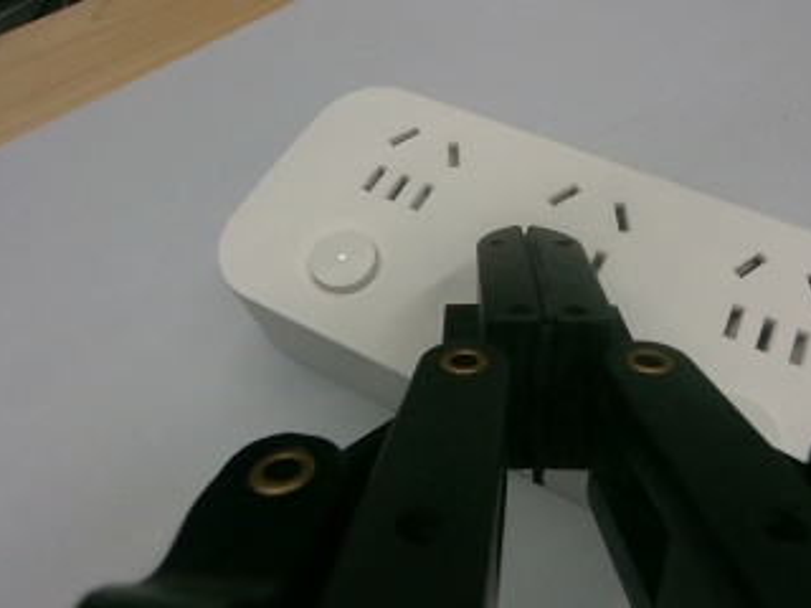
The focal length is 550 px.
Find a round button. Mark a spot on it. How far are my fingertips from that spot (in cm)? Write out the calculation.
Where the fingertips would meet: at (535, 314), depth ~ 11.2 cm
Round button: at (340, 262), depth ~ 11.8 cm
Ahead = object depth - fingertip depth = 11.8 - 11.2 = 0.6 cm
Right of the fingertips ~ -4.1 cm
Down from the fingertips ~ -1.1 cm
Total distance = sqrt(ahead**2 + right**2 + down**2) = sqrt(0.6**2 + (-4.1)**2 + (-1.1)**2) = 4.3 cm
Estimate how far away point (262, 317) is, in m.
0.124
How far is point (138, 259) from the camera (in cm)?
16.0
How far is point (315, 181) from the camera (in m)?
0.130
